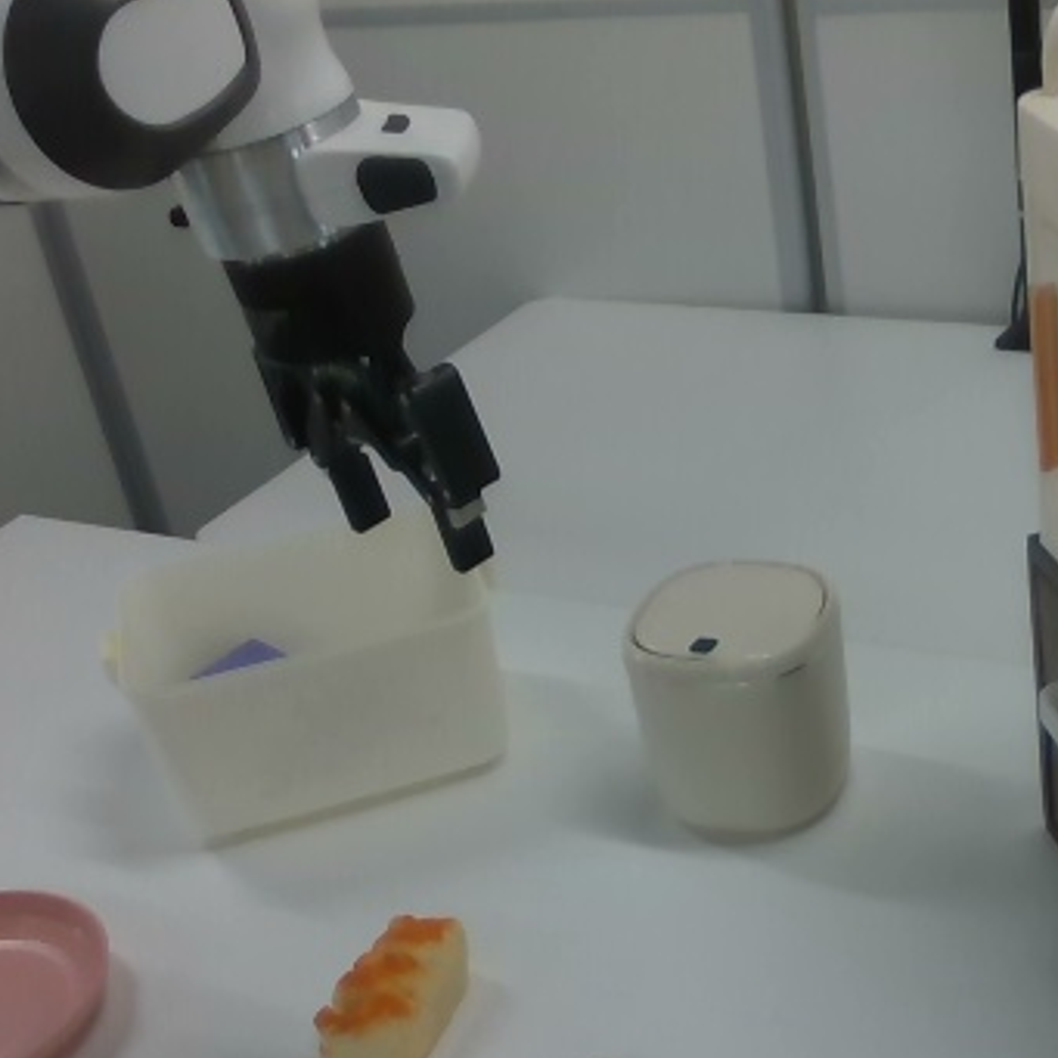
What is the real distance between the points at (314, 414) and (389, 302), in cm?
8.3
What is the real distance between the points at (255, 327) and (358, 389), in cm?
5.3
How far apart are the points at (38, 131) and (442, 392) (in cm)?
20.6
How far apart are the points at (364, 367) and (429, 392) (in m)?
0.040
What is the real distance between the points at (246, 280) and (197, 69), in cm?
12.2
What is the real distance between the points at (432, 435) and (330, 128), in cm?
13.6
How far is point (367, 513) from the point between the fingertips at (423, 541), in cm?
4.4
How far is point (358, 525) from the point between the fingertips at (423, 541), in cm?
4.5
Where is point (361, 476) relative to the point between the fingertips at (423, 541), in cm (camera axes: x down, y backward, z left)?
-3.5, -1.6, 3.4
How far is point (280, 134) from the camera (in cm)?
78.7
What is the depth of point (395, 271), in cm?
85.6
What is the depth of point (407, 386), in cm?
83.7
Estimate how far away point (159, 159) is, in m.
0.729
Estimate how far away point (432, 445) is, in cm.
84.8
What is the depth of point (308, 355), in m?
0.845
